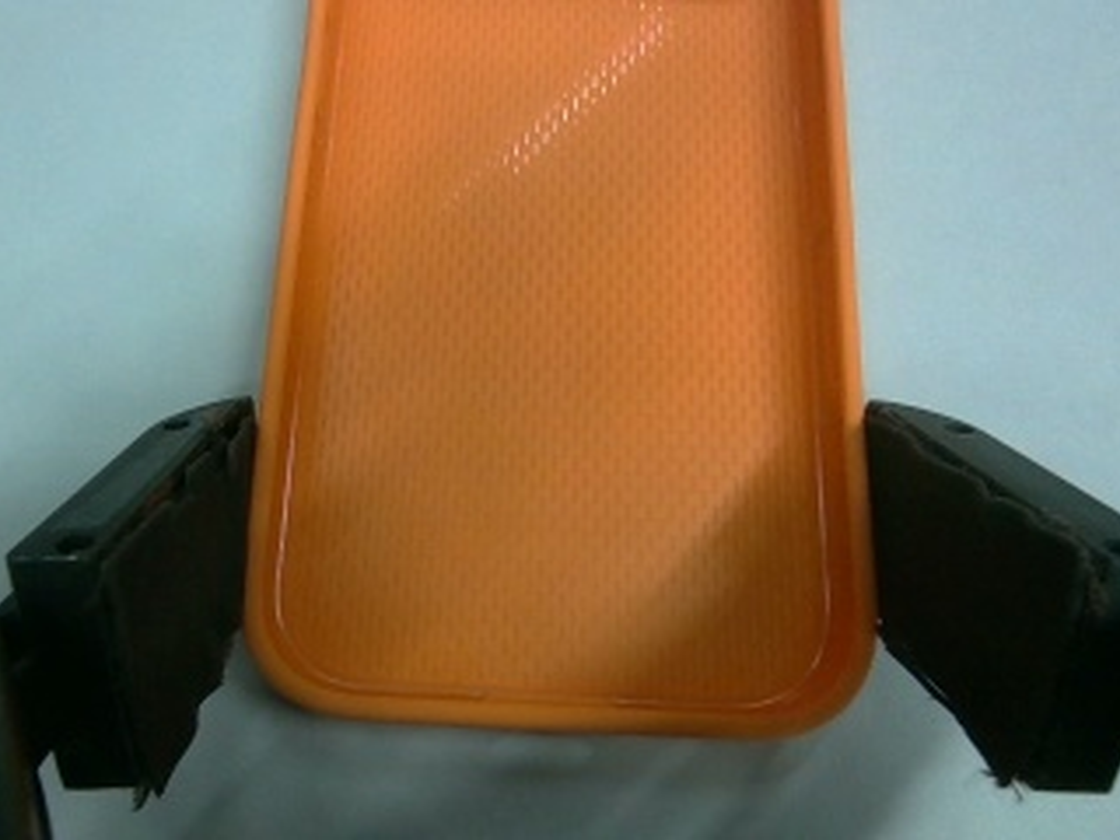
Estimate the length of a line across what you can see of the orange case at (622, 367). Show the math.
Physical size ~ 7.0 cm
Edges: (267, 367), (855, 367)
Apparent size = 855 - 267 = 588 px
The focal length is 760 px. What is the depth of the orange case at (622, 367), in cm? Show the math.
Distance from the camera = focal length * physical size / apparent size = 760 * 7.0 / 588 = 9.0 cm
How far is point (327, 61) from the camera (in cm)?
10.4
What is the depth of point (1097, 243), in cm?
11.0
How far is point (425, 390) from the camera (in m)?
0.094
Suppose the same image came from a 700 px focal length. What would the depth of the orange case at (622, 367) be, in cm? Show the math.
Distance from the camera = focal length * physical size / apparent size = 700 * 7.0 / 588 = 8.3 cm
